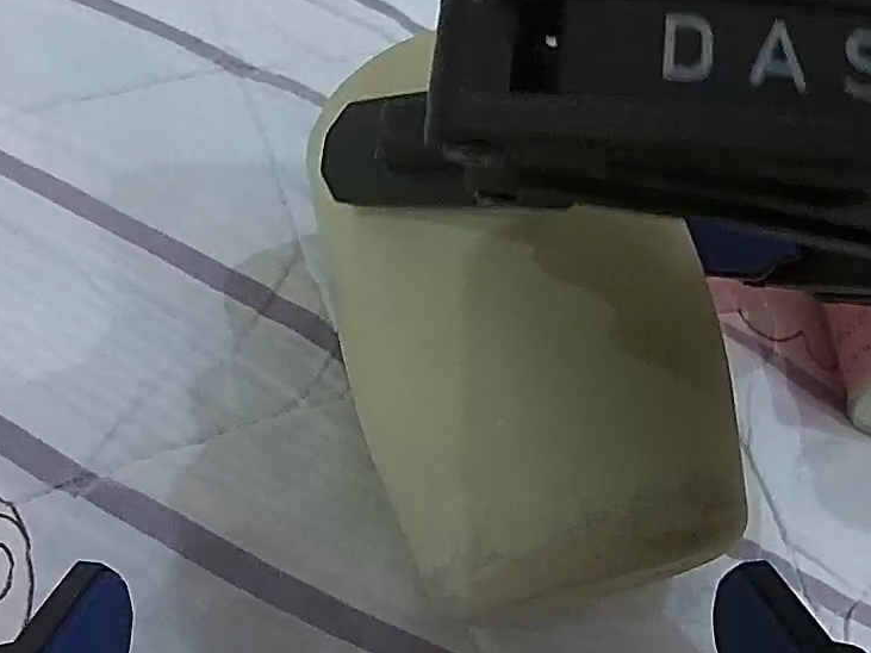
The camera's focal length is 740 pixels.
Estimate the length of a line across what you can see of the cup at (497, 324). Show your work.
Actual size ~ 6.7 cm
Edge pixels: (344, 364), (700, 272)
Size in pixels = sqrt((700 - 344)**2 + (364 - 272)**2) = 368 px
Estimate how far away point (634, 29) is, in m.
0.06
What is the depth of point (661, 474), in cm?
11.7
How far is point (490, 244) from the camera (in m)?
0.12
